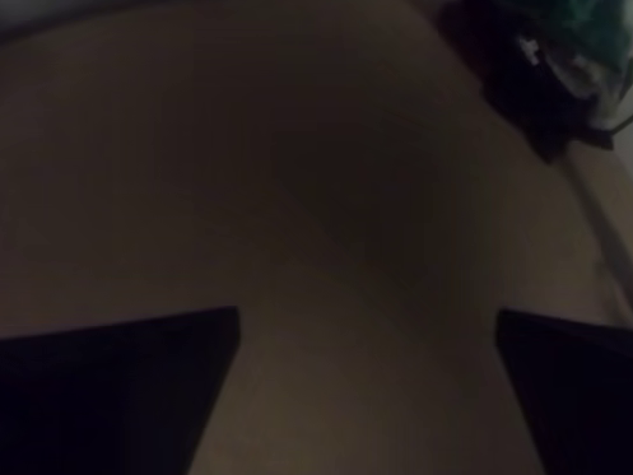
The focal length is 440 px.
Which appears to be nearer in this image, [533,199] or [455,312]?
[455,312]

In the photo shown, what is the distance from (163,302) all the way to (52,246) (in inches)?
3.67

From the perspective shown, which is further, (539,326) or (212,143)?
(212,143)

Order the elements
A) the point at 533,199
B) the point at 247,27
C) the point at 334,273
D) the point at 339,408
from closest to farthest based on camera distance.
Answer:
1. the point at 339,408
2. the point at 334,273
3. the point at 247,27
4. the point at 533,199

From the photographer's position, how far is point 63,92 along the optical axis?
325 millimetres

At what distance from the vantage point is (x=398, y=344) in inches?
13.98

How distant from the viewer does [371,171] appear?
1.380ft

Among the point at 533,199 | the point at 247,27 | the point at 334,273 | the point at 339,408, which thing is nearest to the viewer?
the point at 339,408

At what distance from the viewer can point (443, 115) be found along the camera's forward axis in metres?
0.50

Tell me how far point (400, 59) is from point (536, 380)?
0.51m

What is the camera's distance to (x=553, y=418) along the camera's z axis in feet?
0.25

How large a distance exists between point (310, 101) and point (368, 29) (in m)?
0.17

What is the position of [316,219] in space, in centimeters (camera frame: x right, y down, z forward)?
(0.0, -1.5, 37.5)

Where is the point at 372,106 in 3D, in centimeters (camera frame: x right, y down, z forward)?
(6.0, -14.3, 46.1)

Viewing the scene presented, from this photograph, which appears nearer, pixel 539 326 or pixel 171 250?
pixel 539 326

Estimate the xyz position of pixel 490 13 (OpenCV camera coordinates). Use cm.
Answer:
(22.9, -30.1, 50.0)

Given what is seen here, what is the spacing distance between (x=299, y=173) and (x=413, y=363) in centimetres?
19.2

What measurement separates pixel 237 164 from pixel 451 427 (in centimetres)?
28.9

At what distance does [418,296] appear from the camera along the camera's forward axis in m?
0.38

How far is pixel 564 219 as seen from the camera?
522 mm

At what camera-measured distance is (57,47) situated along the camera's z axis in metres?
0.34

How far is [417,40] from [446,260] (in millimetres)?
329

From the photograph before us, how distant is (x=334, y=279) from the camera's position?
35.8 centimetres
